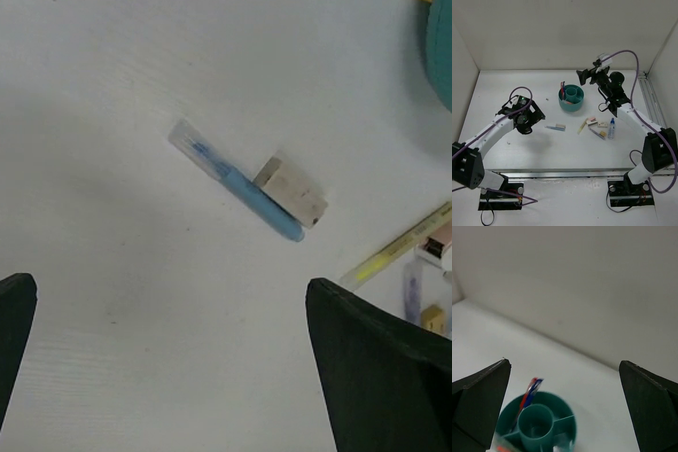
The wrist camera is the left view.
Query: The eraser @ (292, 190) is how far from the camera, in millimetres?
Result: 274 mm
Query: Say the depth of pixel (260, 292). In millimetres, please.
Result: 314 mm
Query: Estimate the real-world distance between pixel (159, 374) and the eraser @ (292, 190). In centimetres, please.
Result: 15 cm
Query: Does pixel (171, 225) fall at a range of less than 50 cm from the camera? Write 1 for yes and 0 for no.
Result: 1
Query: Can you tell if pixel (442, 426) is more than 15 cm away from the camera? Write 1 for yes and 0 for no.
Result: 0
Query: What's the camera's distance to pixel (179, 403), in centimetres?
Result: 33 cm
